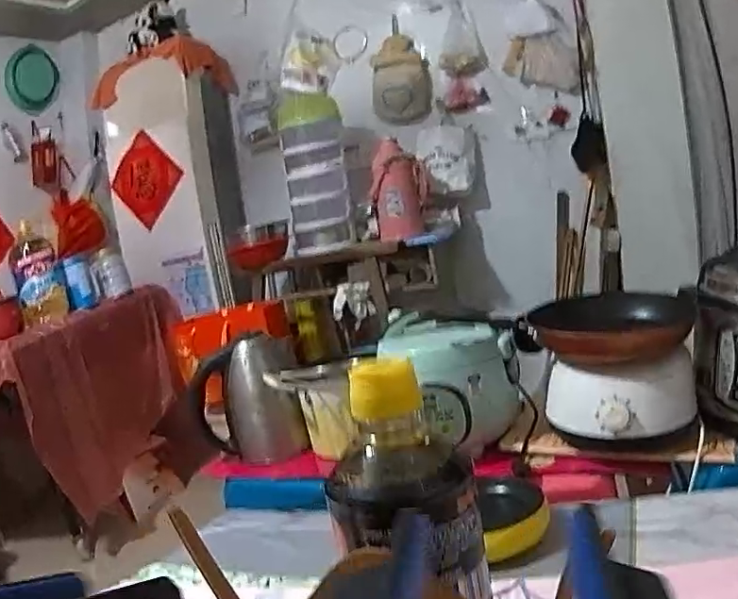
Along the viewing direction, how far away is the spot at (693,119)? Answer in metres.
1.80 metres.
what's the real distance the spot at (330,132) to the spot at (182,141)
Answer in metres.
The distance is about 0.68 metres.
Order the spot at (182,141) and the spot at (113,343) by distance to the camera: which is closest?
The spot at (113,343) is nearer.
